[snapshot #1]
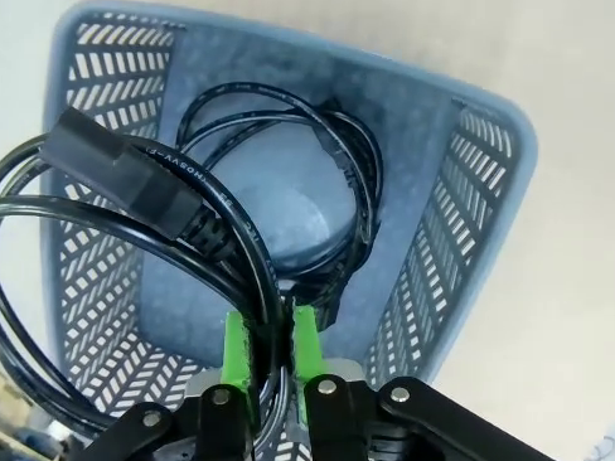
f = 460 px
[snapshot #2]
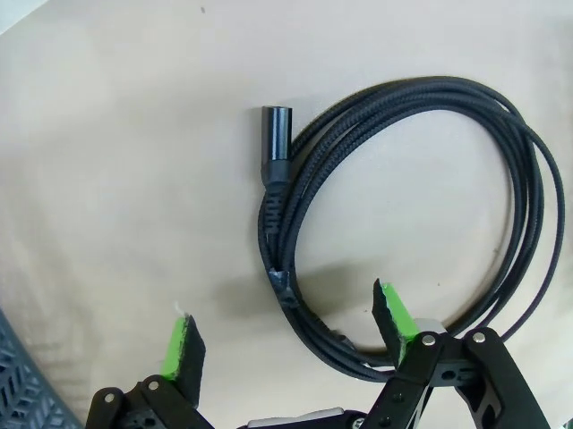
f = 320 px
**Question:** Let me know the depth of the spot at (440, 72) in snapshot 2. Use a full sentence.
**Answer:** The spot at (440, 72) in snapshot 2 appears at a camera distance of 5.4 inches.

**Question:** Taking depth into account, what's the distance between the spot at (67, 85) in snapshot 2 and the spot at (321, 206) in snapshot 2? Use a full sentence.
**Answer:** The real-world distance between the spot at (67, 85) in snapshot 2 and the spot at (321, 206) in snapshot 2 is approximately 5.5 inches.

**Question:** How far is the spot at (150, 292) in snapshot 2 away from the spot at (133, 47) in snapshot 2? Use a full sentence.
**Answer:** Measured point to point, the spot at (150, 292) in snapshot 2 and the spot at (133, 47) in snapshot 2 are 4.9 inches apart.

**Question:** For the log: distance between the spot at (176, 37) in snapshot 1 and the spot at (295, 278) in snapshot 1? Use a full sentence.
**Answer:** Taking depth into account, the spot at (176, 37) in snapshot 1 and the spot at (295, 278) in snapshot 1 are 7.6 inches apart.

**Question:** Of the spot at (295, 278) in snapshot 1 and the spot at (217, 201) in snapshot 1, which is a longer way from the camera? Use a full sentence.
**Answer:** Comparing the spot at (295, 278) in snapshot 1 with the spot at (217, 201) in snapshot 1, the object at greater depth is the spot at (295, 278) in snapshot 1.

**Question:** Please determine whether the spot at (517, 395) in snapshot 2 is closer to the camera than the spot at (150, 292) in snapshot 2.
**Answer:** Yes.

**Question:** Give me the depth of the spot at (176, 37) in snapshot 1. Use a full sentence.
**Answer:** The image puts the spot at (176, 37) in snapshot 1 at a depth of 11.4 inches.

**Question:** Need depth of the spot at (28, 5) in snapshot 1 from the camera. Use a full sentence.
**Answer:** Seen from the camera, the spot at (28, 5) in snapshot 1 lies at a depth of 44.8 inches.

